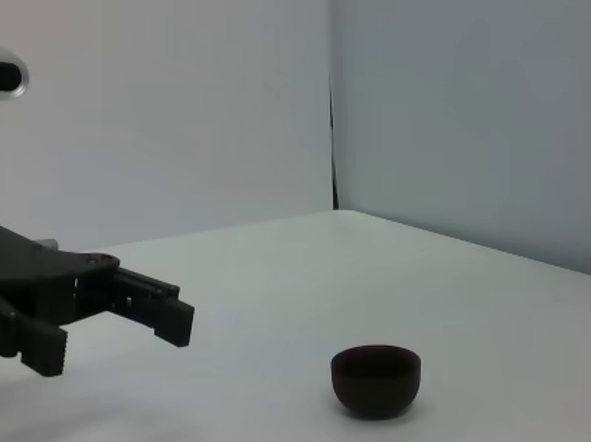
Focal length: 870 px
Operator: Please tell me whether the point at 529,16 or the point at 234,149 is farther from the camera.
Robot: the point at 234,149
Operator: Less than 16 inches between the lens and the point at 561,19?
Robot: no
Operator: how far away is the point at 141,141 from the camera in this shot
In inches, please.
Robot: roughly 35.8 inches
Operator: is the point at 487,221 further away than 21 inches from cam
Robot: yes
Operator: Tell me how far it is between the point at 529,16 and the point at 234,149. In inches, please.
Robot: roughly 14.1 inches
